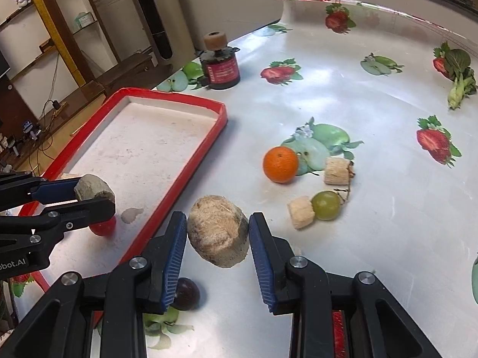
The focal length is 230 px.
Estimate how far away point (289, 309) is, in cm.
6.6
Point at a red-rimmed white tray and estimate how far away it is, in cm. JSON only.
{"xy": [145, 141], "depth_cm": 31.1}
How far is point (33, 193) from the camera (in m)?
0.15
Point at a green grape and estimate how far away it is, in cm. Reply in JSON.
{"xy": [327, 202], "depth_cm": 17.9}
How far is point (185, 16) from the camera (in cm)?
190.2
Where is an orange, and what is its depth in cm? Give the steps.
Pixel: (280, 161)
Opposite edges: (280, 146), (280, 183)
Apparent size = 183 - 146 = 37 px
Real size: about 3.5 cm
Distance from the camera = focal length * real size / apparent size = 230 * 3.5 / 37 = 21.8 cm
